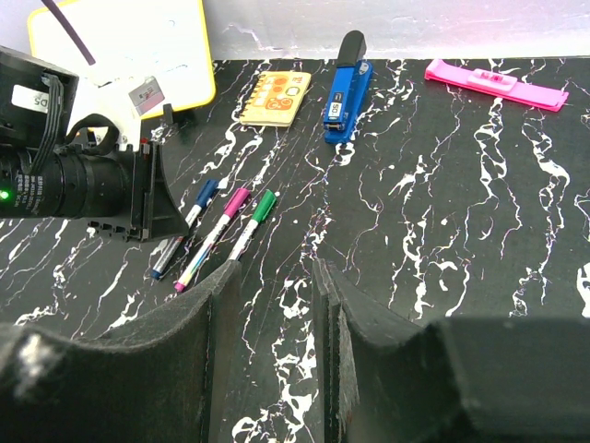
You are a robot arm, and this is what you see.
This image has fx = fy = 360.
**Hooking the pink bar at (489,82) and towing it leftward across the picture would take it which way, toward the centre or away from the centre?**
toward the centre

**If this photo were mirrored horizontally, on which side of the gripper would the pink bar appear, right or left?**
left

